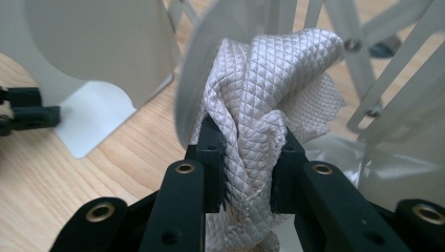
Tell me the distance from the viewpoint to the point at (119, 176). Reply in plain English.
The depth is 21.7 cm.
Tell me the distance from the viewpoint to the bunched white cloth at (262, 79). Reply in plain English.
The depth is 8.3 cm.
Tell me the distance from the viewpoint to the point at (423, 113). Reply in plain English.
The depth is 15.7 cm.
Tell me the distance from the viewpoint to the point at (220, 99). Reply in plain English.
The depth is 8.9 cm.
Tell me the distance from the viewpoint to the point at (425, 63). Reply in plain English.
The depth is 13.2 cm.
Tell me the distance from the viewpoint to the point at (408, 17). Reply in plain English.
The depth is 11.8 cm.
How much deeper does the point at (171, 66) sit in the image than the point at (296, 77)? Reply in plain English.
Depth difference is 16.1 cm.
